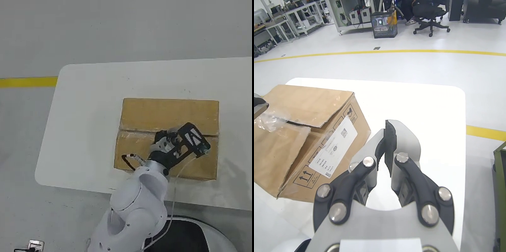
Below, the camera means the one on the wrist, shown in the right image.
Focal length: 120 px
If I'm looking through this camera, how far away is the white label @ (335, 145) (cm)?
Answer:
26.8 cm.
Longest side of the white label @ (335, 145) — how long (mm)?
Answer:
129 mm.
